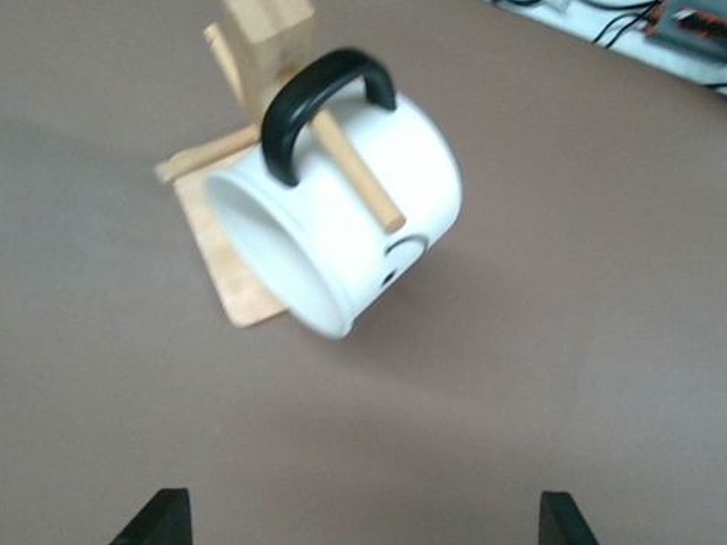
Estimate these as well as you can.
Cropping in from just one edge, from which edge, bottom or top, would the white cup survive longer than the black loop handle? top
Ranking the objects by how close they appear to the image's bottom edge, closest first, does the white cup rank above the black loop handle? yes
